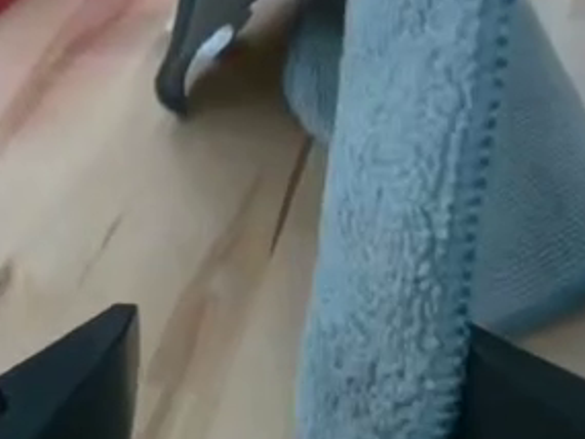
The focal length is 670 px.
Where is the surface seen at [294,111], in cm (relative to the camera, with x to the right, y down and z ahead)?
(0.0, -4.2, 26.1)

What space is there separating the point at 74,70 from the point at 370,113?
0.782 feet

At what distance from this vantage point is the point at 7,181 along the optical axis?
25.0 centimetres

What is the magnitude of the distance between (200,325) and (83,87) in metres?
0.146

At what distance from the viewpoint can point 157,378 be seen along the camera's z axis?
0.613ft

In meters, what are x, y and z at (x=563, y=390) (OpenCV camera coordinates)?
(0.030, 0.019, 0.078)

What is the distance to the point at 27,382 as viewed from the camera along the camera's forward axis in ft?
0.238

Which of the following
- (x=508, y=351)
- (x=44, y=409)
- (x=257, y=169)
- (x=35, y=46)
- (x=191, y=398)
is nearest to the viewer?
(x=44, y=409)

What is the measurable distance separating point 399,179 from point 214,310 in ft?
0.388

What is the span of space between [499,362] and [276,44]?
0.239 m

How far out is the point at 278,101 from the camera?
27.1cm

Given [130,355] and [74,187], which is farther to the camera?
[74,187]

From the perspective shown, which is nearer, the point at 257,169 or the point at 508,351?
the point at 508,351

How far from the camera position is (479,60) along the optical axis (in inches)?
3.45

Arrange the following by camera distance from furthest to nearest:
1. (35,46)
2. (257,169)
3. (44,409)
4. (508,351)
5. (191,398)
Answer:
(35,46) > (257,169) > (191,398) > (508,351) > (44,409)

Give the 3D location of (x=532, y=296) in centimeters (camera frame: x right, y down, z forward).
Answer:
(6.5, 2.1, 19.0)

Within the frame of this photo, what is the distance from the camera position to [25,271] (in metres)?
0.217

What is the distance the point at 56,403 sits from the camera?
67mm

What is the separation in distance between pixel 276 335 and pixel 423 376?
4.06 inches

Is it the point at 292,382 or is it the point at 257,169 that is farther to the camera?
the point at 257,169

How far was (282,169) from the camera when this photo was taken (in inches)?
9.56

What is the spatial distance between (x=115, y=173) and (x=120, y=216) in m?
0.024

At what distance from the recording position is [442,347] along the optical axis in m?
0.091
